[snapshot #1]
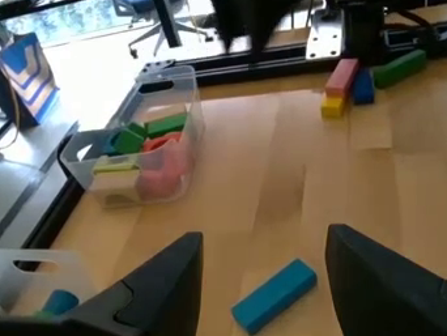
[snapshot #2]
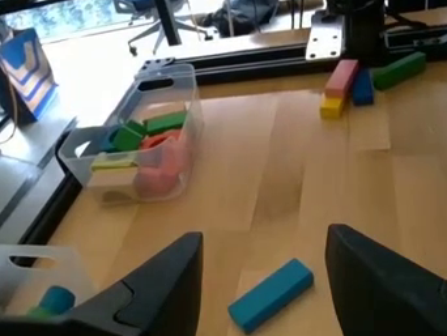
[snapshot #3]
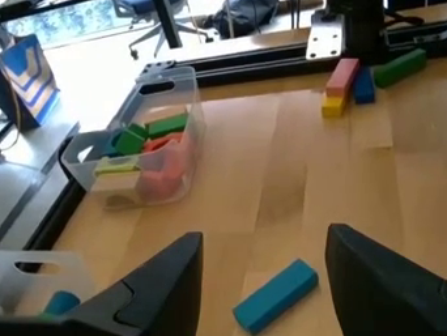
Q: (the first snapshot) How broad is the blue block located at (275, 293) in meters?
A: 0.027 metres
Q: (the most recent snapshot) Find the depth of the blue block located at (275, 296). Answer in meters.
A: 0.352 metres
